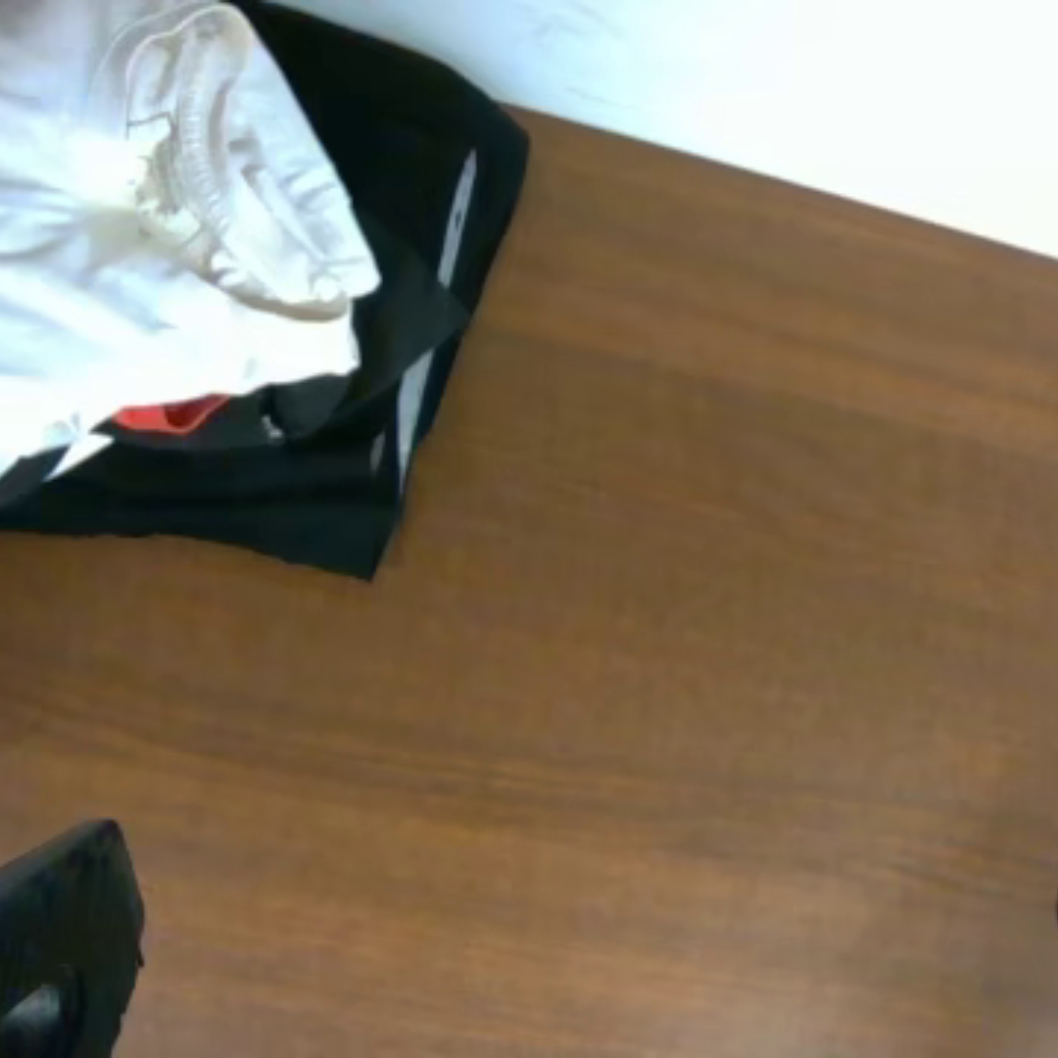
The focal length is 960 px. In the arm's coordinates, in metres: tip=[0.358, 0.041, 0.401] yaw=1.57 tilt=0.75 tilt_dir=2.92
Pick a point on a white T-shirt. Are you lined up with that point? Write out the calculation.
White T-shirt: at (72, 204)
Spot straight below the gripper: (447, 809)
Offset right in the picture ≈ -0.176 m
Offset up in the picture ≈ 0.247 m
Picture right, in the arm's axes = (cos(yaw), sin(yaw)) = (cos(1.57), sin(1.57)) = (0.001, 1.000)
Picture up, in the arm's axes = (-sin(yaw), cos(yaw)) = (-1.000, 0.001)
Move = offset right * picture right + offset up * picture up = -0.176 * (0.001, 1.000) + 0.247 * (-1.000, 0.001) = (-0.247, -0.176) m
New position = tip + move = (0.358, 0.041) + (-0.247, -0.176) = (0.111, -0.135) m
Length of the move = sqrt((-0.247)^2 + (-0.176)^2) = 0.303 m
Lined up (within 0.02 m)? 0.303 >= 0.02, so no
